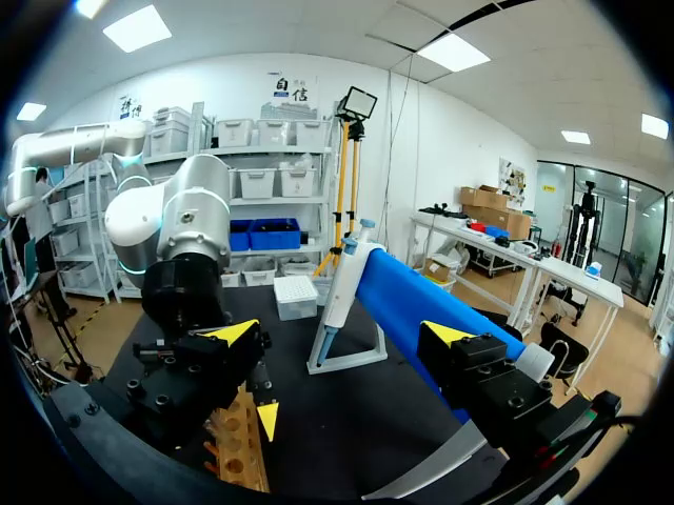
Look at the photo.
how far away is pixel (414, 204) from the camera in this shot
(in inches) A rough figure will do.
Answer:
Approximately 109 in.
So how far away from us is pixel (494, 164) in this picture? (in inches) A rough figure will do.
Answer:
Approximately 122 in.
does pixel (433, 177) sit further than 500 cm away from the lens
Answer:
No.
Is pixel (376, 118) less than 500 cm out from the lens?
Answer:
Yes.
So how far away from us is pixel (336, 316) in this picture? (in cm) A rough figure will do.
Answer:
Approximately 28 cm.
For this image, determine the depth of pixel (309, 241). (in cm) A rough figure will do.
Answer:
Approximately 197 cm.
